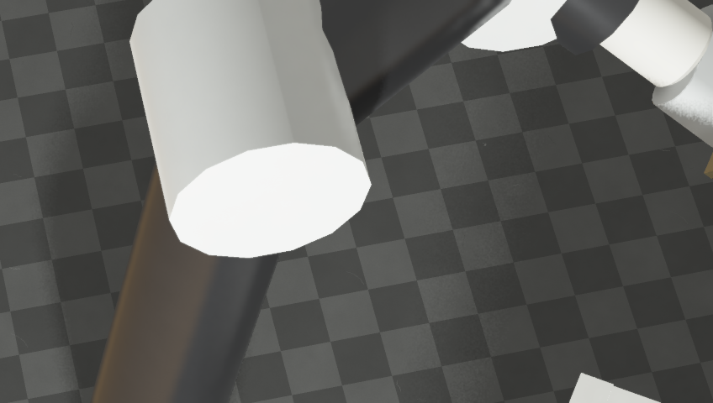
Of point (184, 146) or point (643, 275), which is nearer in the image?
point (184, 146)

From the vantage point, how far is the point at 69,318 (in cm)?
178.4

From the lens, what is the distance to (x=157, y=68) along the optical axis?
4.034ft

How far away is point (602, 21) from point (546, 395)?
44.8cm

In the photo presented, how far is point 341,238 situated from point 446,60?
0.159 metres

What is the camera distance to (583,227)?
1.835m

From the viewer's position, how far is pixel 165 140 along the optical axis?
121.5cm

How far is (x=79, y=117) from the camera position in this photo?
186.7cm

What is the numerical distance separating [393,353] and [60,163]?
259mm

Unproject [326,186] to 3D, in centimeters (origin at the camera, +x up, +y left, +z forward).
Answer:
(0.6, 1.3, 122.1)

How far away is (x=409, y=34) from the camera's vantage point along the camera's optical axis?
127.6 cm

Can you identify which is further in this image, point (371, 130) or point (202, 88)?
point (371, 130)

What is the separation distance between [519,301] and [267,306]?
0.162m

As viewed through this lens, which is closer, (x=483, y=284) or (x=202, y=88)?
(x=202, y=88)

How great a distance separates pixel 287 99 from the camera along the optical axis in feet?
3.933

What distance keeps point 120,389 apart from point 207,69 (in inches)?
9.84

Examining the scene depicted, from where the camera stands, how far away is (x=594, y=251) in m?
1.826

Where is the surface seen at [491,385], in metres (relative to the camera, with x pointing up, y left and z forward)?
(-0.116, -0.085, 1.770)

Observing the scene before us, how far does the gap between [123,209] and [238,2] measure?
62.1 centimetres

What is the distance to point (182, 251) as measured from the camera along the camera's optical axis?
4.220 ft

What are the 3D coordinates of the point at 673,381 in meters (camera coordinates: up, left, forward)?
(-0.114, -0.201, 1.776)
